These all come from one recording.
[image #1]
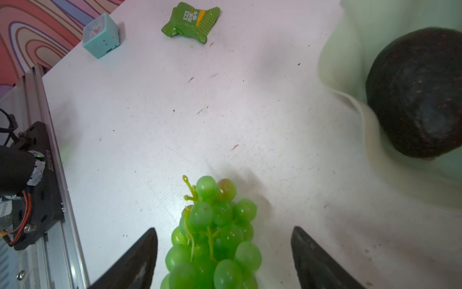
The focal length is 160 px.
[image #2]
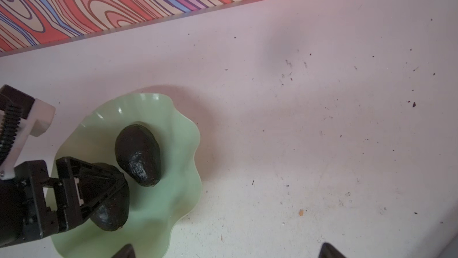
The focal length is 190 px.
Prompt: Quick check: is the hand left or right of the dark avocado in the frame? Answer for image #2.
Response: right

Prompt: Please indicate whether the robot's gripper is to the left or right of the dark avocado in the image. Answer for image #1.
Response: left

